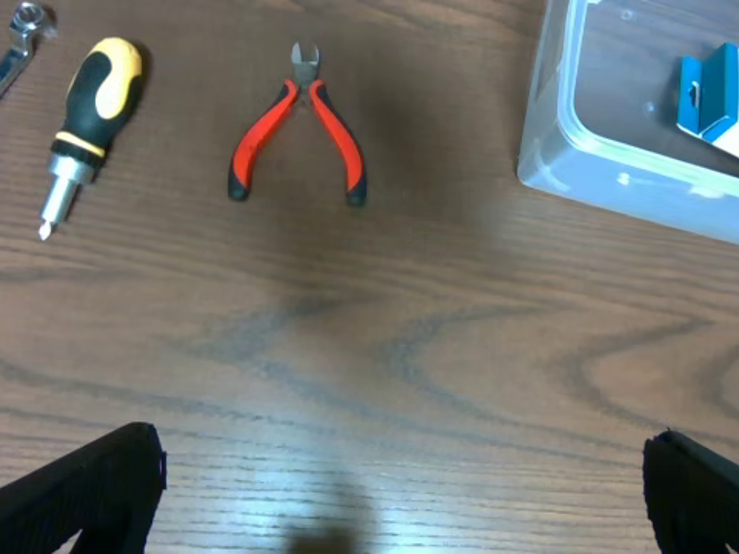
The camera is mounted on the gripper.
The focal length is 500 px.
In this image, the wrench sits on the gripper's left.
The fingertips would draw even with the wrench after a forward move of 10.0 inches.
The yellow-handled screwdriver sits 10.7 inches from the camera.
The vertical component of the wrench's offset from the gripper axis, in the wrist image, is 3.1 inches up.
With respect to the fingers, the yellow-handled screwdriver is located on the left.
Along where the gripper points, the separation between its tips and the pliers is 10.5 inches.
The TCP must translate sideways to align with the pliers, by 2.5 inches left.
From the wrist cam's viewpoint, getting the tool on the yellow-handled screwdriver means going up.
